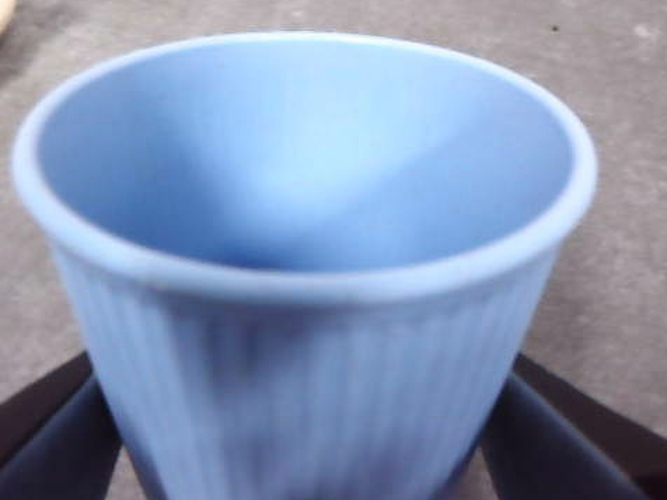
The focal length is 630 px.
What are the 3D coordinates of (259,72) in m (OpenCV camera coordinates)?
(-0.013, -0.033, 0.114)

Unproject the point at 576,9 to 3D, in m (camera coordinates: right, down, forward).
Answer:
(0.115, -0.115, 0.303)

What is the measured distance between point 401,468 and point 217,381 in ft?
0.092

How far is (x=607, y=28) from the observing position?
0.293 meters

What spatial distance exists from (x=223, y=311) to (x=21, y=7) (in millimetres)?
310

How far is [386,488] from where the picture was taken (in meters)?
0.082

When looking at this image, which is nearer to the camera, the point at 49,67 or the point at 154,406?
the point at 154,406

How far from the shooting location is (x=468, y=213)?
0.356ft

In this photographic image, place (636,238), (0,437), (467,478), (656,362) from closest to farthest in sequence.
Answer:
(0,437)
(467,478)
(656,362)
(636,238)

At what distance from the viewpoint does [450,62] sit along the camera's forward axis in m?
0.105

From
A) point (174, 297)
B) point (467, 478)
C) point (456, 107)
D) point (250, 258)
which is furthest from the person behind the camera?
point (467, 478)

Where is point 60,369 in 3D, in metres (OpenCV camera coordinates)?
(-0.046, 0.020, 0.107)

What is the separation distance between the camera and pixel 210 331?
6.2 cm

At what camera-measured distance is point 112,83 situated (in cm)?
9.7

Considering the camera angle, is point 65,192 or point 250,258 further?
point 250,258

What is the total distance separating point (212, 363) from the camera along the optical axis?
0.213 ft

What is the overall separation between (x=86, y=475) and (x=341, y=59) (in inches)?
3.30

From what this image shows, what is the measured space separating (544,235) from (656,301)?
0.523ft

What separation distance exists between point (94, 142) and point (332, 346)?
0.056 m

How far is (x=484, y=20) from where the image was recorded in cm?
29.8

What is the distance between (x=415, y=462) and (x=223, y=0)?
0.923 feet

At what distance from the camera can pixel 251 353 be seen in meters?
0.063

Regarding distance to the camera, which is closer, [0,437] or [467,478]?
[0,437]
